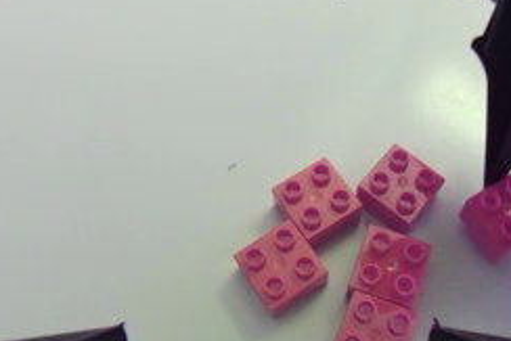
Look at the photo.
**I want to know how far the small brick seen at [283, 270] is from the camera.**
Somewhere near 0.209 m.

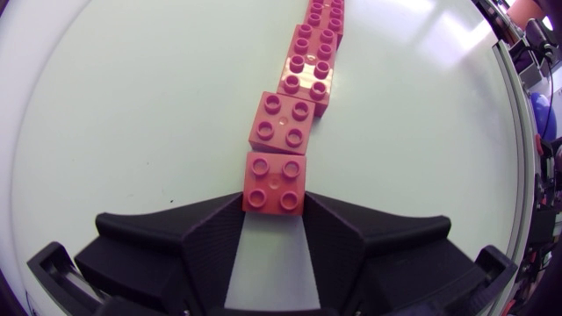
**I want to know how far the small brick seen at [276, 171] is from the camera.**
Somewhere near 0.095 m.

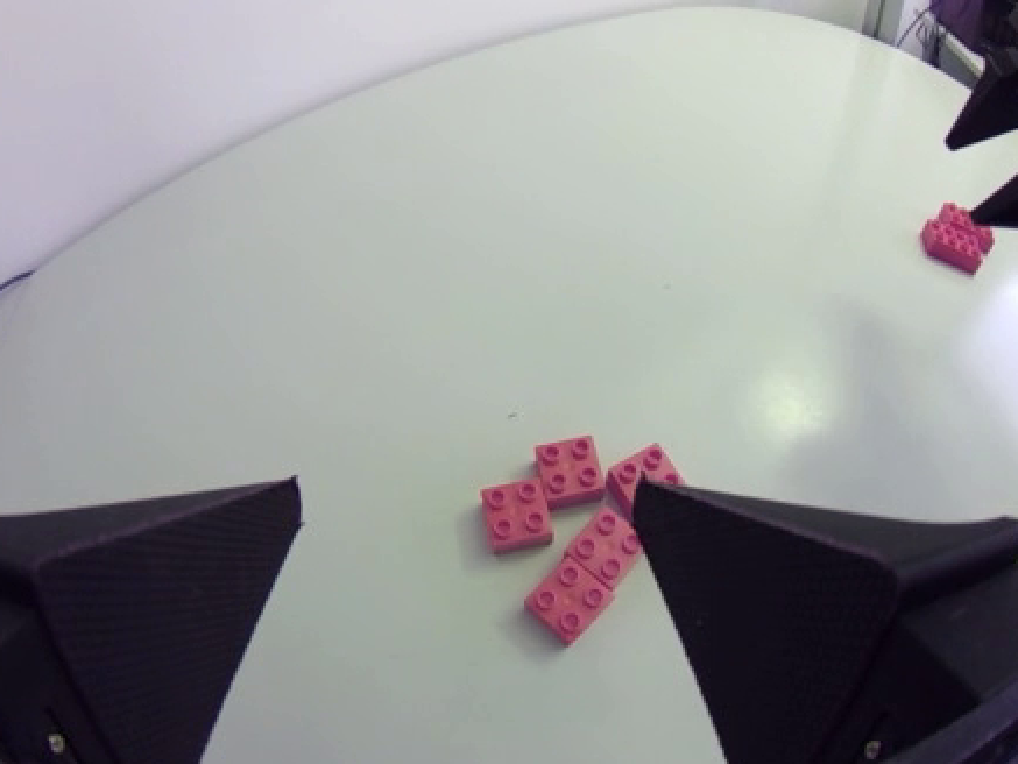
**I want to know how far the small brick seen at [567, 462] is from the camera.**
Somewhere near 0.267 m.

